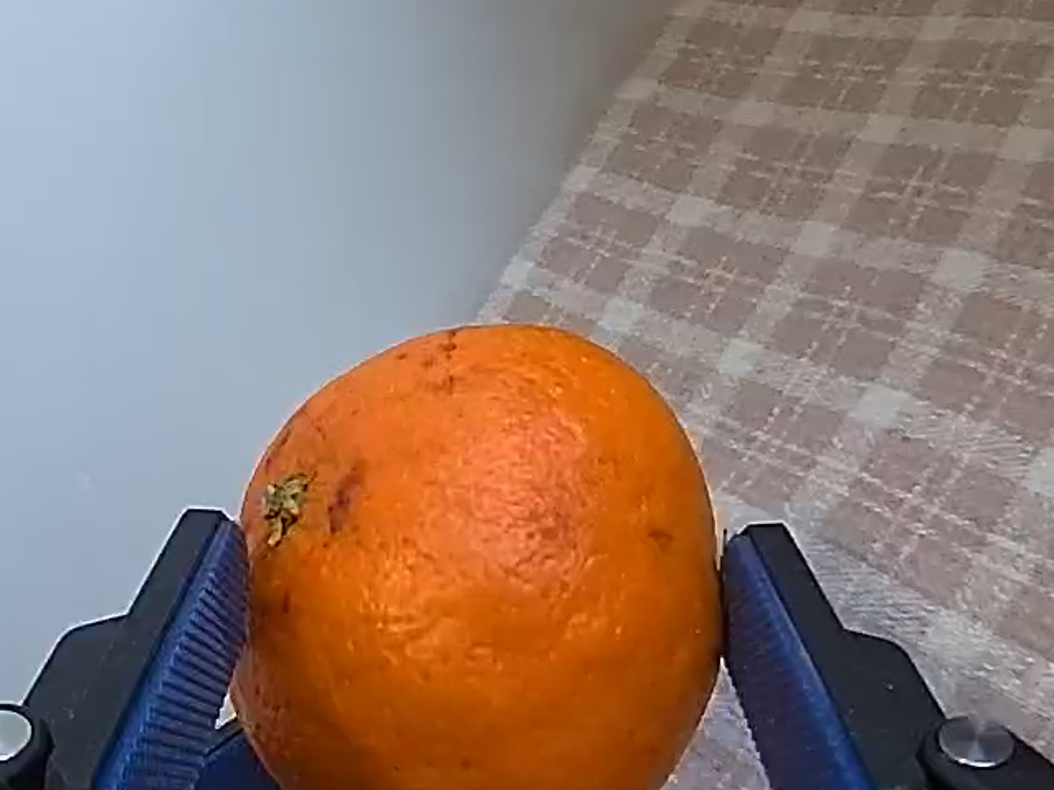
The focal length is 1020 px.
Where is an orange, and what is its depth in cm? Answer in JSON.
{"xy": [479, 533], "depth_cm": 10.5}
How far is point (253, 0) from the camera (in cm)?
29.5
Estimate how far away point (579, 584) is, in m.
0.104
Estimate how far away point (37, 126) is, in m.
0.270
